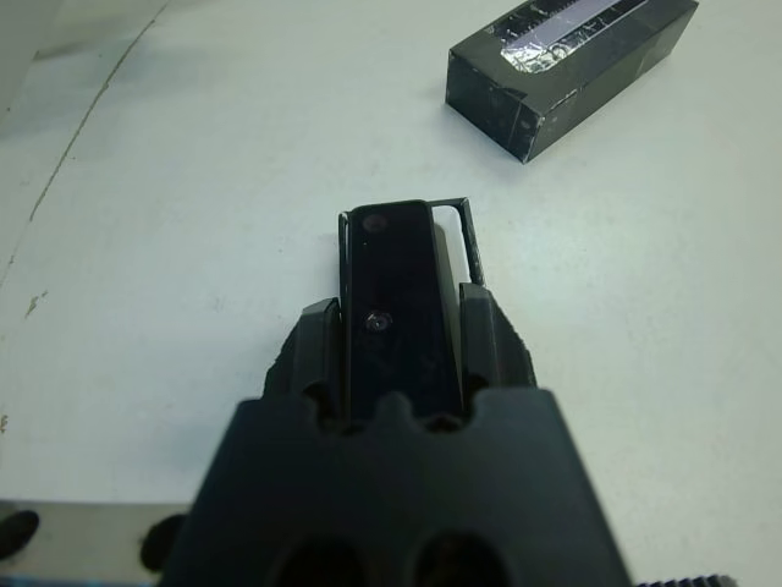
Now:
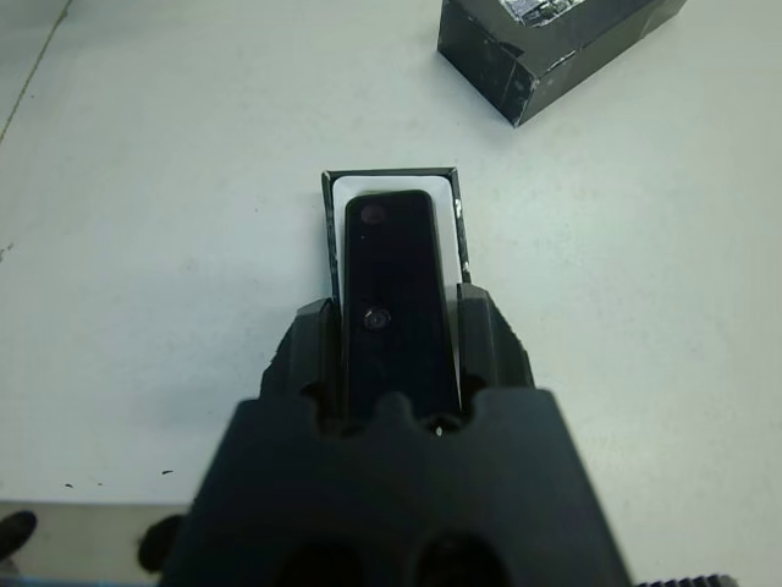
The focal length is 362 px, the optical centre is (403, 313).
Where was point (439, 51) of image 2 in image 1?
[447, 103]
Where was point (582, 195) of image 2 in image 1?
[596, 221]
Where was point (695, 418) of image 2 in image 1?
[748, 444]
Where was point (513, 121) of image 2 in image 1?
[522, 158]
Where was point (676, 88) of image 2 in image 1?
[677, 119]
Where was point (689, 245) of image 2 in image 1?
[713, 263]
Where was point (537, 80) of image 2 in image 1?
[542, 117]
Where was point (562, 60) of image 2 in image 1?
[566, 98]
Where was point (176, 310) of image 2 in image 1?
[200, 348]
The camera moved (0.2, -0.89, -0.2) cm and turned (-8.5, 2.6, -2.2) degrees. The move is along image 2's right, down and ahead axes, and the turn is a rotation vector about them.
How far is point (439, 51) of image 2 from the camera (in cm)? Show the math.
In image 1: (447, 103)
Lens distortion: small
Without the rotation = (447, 103) rotated by (8.5, -2.6, 2.2) degrees = (444, 27)
Disparity in y = 27 − 51 = -24 px
Pixels from centre = 27 − 313 = -286 px
Depth = (focal length × move down − pixels from centre × move ahead) / disparity = (362 × (-0.89) − (-286) × (-0.2)) / (-24) = (-322.18 − 57.2) / (-24) = -379.38 / (-24) = 15.8 cm
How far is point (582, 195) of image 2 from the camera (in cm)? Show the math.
In image 1: (596, 221)
Lens distortion: small
Without the rotation = (596, 221) rotated by (8.5, -2.6, 2.2) degrees = (589, 172)
Disparity in y = 172 − 195 = -23 px
Pixels from centre = 172 − 313 = -141 px
Depth = (focal length × move down − pixels from centre × move ahead) / disparity = (362 × (-0.89) − (-141) × (-0.2)) / (-23) = (-322.18 − 28.2) / (-23) = -350.38 / (-23) = 15.2 cm
